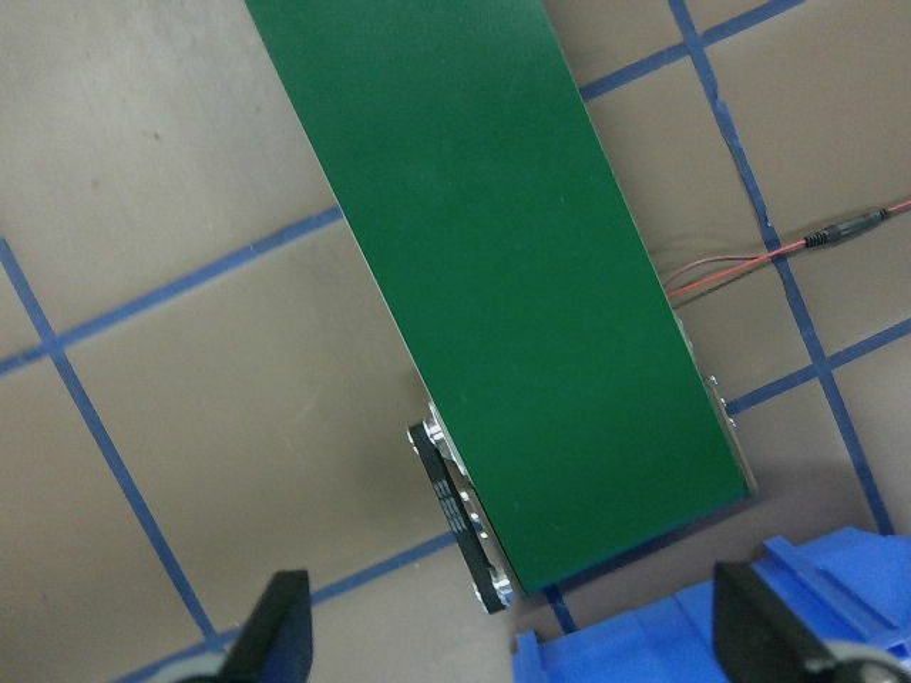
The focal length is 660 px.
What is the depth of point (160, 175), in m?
0.442
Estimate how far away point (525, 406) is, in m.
0.389
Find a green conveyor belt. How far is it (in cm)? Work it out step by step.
Position in the image: (441, 110)
Endpoints: (386, 298), (620, 192)
Size in pixels = √((620 - 386)² + (298 - 192)²) = 257 px
Real size ≈ 14.5 cm
Depth = focal length × real size / size in pixels = 660 × 14.5 / 257 = 37.2 cm
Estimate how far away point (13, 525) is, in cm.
47.1
